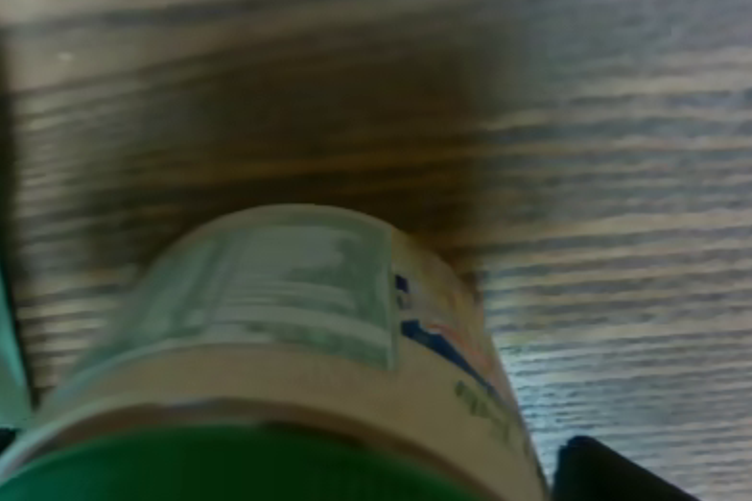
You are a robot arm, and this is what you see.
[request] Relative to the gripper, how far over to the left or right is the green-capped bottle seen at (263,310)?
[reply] 0.3 cm to the left, more or less.
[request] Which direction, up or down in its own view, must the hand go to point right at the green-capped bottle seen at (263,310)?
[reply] Move the hand up.
